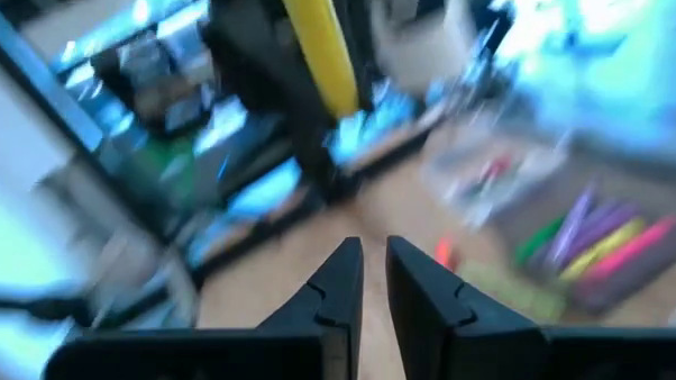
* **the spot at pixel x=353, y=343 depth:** 68 millimeters
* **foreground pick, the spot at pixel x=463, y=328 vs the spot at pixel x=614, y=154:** the spot at pixel x=463, y=328
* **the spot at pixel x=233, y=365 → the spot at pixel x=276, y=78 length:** 136 millimeters
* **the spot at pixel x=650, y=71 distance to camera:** 658 millimeters
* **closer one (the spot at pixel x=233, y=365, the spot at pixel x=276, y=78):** the spot at pixel x=233, y=365
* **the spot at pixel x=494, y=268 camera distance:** 472 millimeters
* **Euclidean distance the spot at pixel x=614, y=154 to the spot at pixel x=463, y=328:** 616 millimeters
